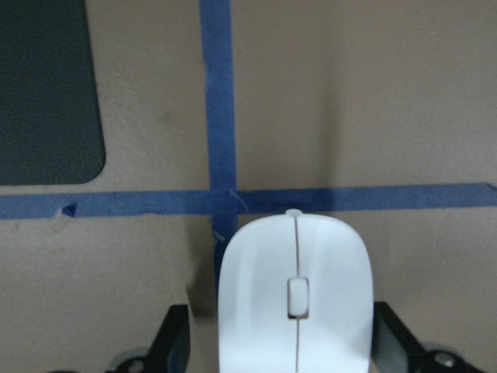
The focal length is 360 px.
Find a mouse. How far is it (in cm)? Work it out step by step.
Pixel: (296, 302)
Endpoints: (218, 291), (373, 291)
Size in pixels = 373 - 218 = 155 px
Actual size ≈ 5.6 cm
Depth = focal length · actual size / size in pixels = 360 · 5.6 / 155 = 13.0 cm
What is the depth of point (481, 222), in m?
0.146
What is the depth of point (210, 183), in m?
0.136
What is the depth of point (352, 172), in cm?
13.7
